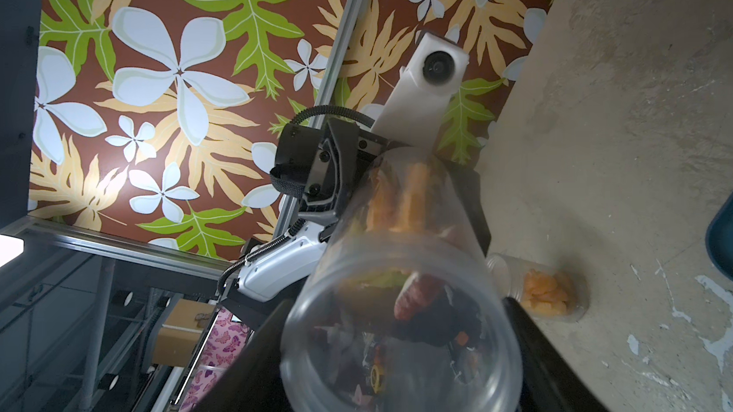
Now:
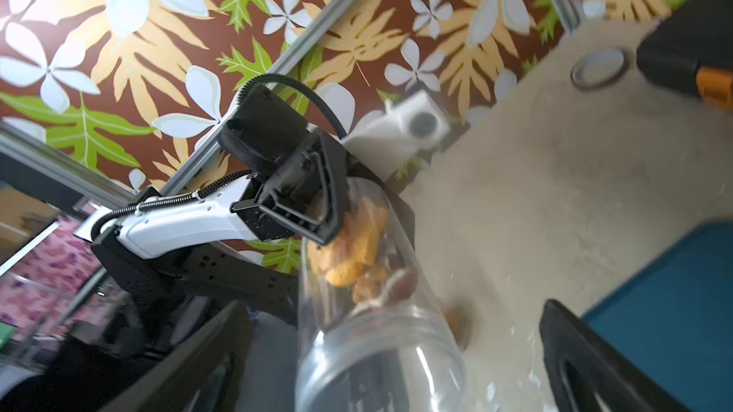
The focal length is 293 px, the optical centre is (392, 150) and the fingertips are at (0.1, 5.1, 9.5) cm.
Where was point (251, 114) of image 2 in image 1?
[288, 155]
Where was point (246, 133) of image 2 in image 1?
[293, 174]
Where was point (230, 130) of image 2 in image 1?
[277, 177]
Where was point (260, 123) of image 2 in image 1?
[299, 159]
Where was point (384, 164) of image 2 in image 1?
[415, 131]
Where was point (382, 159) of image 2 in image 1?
[411, 127]
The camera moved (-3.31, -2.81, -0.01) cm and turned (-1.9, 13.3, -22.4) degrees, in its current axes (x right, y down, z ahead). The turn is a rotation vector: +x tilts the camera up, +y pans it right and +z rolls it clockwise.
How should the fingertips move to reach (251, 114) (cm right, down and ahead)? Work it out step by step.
Match in image 1: (288, 155)
Lens distortion: small
With the camera's turn undone = (288, 155) rotated by (1.9, -13.3, 22.4) degrees = (213, 86)
Disparity in x = 213 − 251 = -38 px
Pixels from centre = 213 − 392 = -179 px
Depth = (focal length × move right − pixels from centre × move ahead) ÷ disparity = (293 × (-3.31) − (-179) × (-0.01)) ÷ (-38) = (-969.83 − 1.79) ÷ (-38) = -971.62 ÷ (-38) = 25.6 cm
Right of the camera ≈ -12.4 cm
Down from the camera ≈ -2.9 cm
Offset = (right, down, depth) − fingertips = (-12.4, -2.9, 25.6) − (0.1, 5.1, 9.5) = (-12.5, -8.0, 16.1) cm
Between the fingers? no
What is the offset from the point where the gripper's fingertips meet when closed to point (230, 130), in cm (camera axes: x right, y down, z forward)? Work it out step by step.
Match in image 1: (277, 177)
Lens distortion: small
With the camera's turn undone = (277, 177) rotated by (1.9, -13.3, 22.4) degrees = (191, 104)
Disparity in x = 191 − 230 = -39 px
Pixels from centre = 191 − 392 = -201 px
Depth = (focal length × move right − pixels from centre × move ahead) ÷ disparity = (293 × (-3.31) − (-201) × (-0.01)) ÷ (-39) = (-969.83 − 2.01) ÷ (-39) = -971.84 ÷ (-39) = 24.9 cm
Right of the camera = (x − centre x) × depth ÷ focal length = (230 − 392) × 24.9 ÷ 293 = -13.8 cm
Down from the camera = (y − centre y) × depth ÷ focal length = (130 − 150) × 24.9 ÷ 293 = -1.7 cm
Offset = (right, down, depth) − fingertips = (-13.8, -1.7, 24.9) − (0.1, 5.1, 9.5) = (-13.9, -6.8, 15.4) cm
Between the fingers? no
